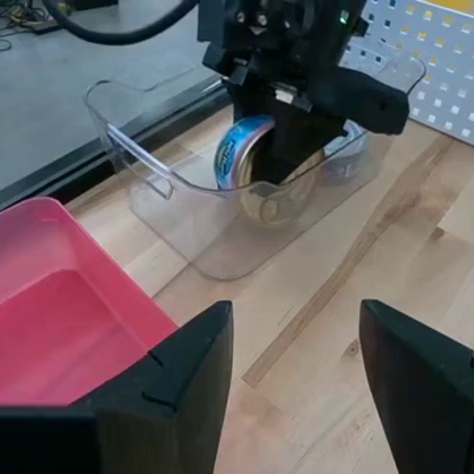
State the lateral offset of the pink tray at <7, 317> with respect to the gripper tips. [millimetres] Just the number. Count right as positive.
-195

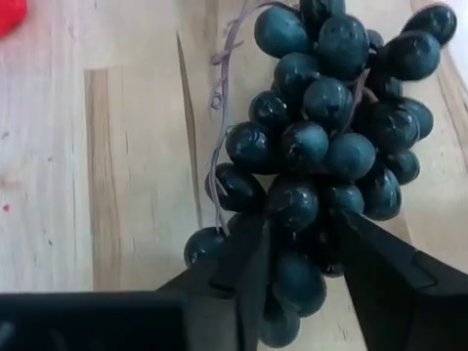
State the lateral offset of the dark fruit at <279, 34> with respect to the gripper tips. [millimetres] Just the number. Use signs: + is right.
-10

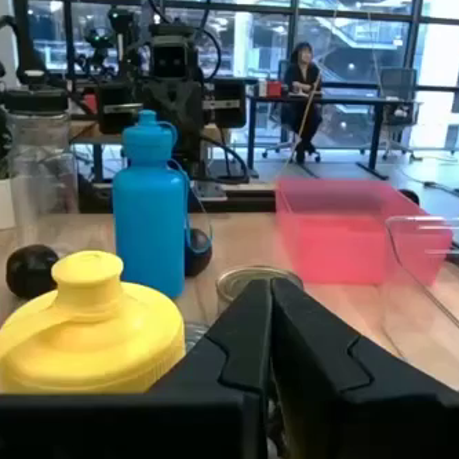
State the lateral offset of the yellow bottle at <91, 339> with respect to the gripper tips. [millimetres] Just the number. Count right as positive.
-43

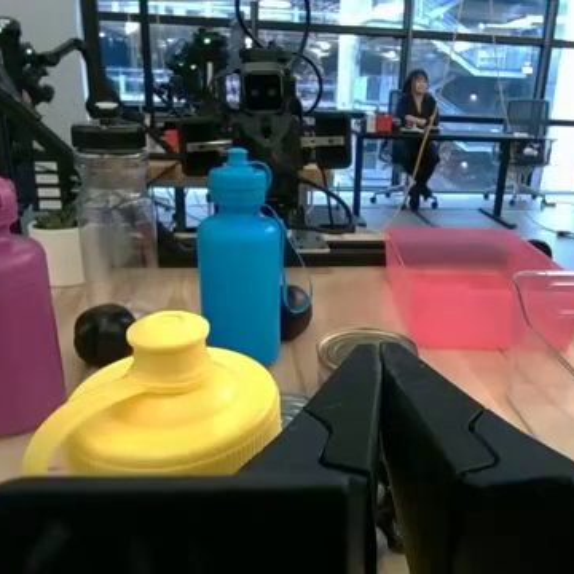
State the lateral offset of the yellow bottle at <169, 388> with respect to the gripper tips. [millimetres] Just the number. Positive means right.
-44

